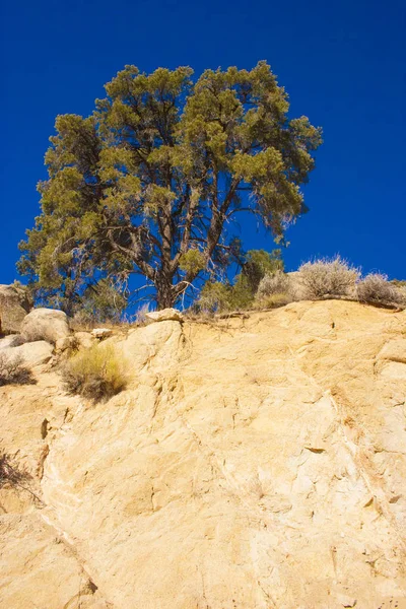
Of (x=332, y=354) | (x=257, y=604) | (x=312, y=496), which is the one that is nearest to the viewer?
(x=257, y=604)

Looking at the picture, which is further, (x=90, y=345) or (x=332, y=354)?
(x=90, y=345)

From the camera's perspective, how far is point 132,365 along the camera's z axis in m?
8.07

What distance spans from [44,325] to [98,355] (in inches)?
102

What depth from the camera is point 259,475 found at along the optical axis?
5992mm

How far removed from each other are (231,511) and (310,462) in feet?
3.96

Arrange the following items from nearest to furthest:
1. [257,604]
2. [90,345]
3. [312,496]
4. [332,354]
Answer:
[257,604] < [312,496] < [332,354] < [90,345]

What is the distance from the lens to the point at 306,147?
1369cm

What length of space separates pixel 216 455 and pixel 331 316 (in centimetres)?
325

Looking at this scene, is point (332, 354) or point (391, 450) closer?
point (391, 450)

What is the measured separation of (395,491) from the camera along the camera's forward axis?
5445 millimetres

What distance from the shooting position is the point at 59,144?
1340 centimetres

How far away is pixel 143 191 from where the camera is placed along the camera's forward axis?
12438 millimetres

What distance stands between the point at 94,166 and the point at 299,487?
1091cm

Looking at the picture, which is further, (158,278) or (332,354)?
(158,278)

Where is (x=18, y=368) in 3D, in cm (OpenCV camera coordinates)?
(-339, 119, 846)

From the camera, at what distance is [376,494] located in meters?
5.52

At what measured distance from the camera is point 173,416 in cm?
700

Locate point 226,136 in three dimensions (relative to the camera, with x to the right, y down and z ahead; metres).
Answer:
(0.62, -4.34, 11.85)

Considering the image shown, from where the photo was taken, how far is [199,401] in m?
7.10

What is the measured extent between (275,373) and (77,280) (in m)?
7.05

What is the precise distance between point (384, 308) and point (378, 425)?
2892 millimetres

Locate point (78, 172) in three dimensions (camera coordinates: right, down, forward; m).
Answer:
(-3.56, -3.79, 13.14)
